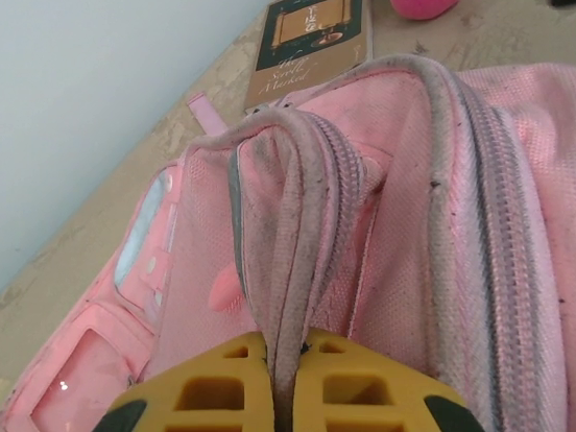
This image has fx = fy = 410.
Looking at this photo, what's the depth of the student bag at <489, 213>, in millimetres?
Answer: Approximately 91 millimetres
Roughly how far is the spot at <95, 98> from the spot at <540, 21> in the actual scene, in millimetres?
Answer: Approximately 512 millimetres
